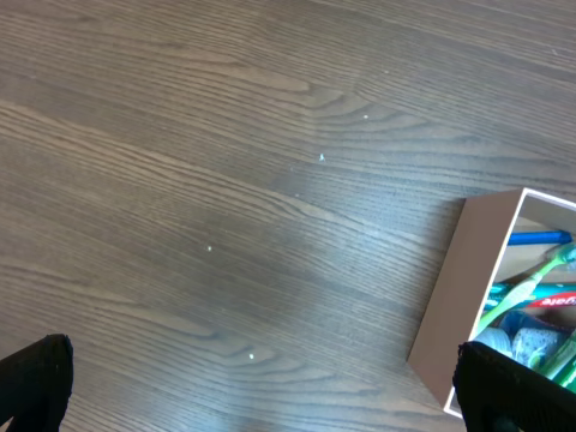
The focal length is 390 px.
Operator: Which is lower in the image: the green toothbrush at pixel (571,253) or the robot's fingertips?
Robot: the robot's fingertips
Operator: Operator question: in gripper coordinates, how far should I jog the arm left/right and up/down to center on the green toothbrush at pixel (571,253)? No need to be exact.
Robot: 30 centimeters to the right / 13 centimeters down
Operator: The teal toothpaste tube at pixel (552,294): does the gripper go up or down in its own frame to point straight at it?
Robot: down
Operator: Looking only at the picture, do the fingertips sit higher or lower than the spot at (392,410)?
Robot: higher
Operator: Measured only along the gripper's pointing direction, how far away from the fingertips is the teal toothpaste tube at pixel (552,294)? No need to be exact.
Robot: 23 centimeters
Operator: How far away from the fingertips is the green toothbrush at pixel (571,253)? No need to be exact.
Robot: 41 centimeters
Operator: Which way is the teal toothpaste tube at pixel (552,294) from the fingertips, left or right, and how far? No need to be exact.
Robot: 28 centimeters to the right
